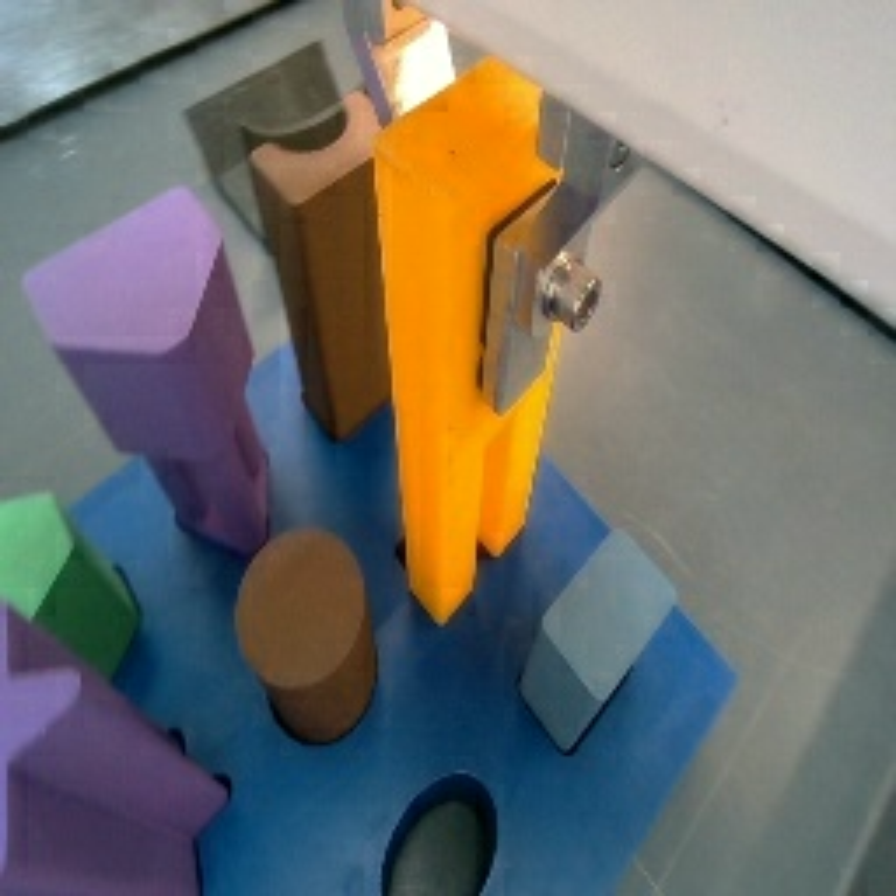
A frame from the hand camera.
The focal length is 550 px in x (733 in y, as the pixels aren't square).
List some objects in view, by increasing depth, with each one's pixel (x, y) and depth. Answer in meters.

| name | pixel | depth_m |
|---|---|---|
| purple block | [96, 799] | 0.132 |
| purple block | [145, 316] | 0.154 |
| brown cylinder | [302, 628] | 0.170 |
| gray-blue block | [600, 624] | 0.171 |
| green block | [50, 572] | 0.175 |
| brown block | [316, 208] | 0.183 |
| blue board | [299, 817] | 0.192 |

